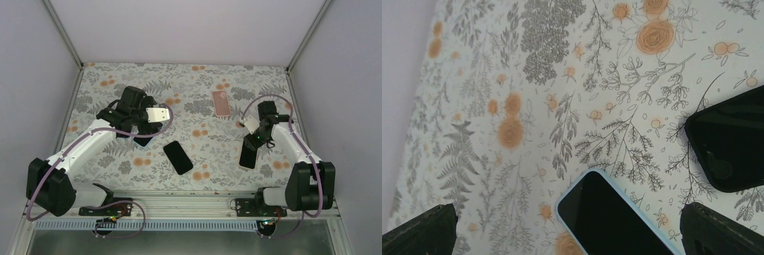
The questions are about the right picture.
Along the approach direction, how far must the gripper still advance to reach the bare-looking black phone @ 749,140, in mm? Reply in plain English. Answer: The gripper's remaining advance to be level with the bare-looking black phone @ 749,140 is 109 millimetres.
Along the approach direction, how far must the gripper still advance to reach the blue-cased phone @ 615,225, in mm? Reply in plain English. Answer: The gripper's remaining advance to be level with the blue-cased phone @ 615,225 is 108 millimetres.
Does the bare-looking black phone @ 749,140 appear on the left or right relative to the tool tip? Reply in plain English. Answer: The side of the gripper that the bare-looking black phone @ 749,140 is on is the right.
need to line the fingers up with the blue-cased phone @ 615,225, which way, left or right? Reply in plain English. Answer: For alignment with the blue-cased phone @ 615,225, the direction of travel is right.
